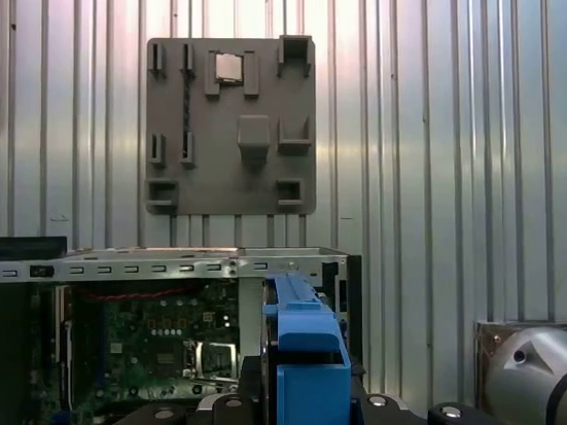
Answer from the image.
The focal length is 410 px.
- nearer the camera, the surface at (219, 276) or the surface at (97, 366): The surface at (219, 276).
- the surface at (390, 256) / the surface at (399, 366) distance: 138 millimetres.
- the surface at (390, 256) distance from viewpoint: 514 millimetres.
- the surface at (355, 216) → the surface at (219, 276) length: 235 millimetres.
- the surface at (399, 366) z-depth: 509 millimetres.
- the surface at (355, 216) distance from lens: 513 millimetres.
- the surface at (217, 403) observed depth: 114 millimetres.
